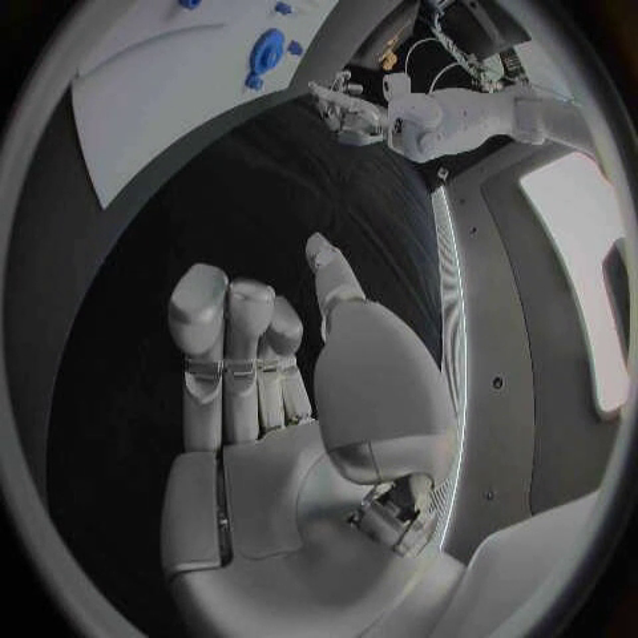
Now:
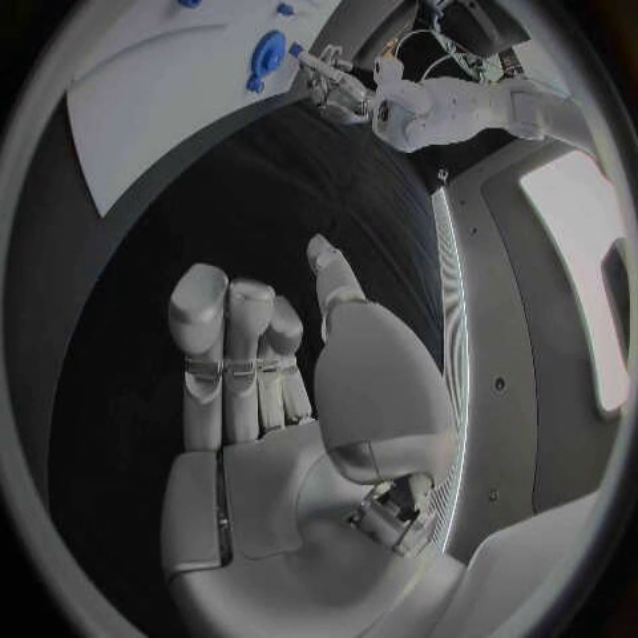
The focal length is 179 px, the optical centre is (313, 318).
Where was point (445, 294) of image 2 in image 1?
[444, 293]
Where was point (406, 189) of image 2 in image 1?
[405, 188]
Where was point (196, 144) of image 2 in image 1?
[195, 140]
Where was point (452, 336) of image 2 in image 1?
[451, 336]
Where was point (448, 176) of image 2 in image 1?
[448, 175]
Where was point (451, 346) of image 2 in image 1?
[450, 345]
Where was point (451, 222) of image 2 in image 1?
[450, 222]
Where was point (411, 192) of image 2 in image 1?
[411, 190]
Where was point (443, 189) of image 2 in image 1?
[443, 188]
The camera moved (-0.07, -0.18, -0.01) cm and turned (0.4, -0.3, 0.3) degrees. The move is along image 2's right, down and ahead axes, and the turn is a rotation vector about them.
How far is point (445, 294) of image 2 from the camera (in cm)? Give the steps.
In image 1: (444, 293)
Lens distortion: too large to triangulate
Depth by eye ≈ 164.3 cm
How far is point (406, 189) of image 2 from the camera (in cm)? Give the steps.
In image 1: (405, 188)
Lens distortion: too large to triangulate
Depth by eye ≈ 166.0 cm
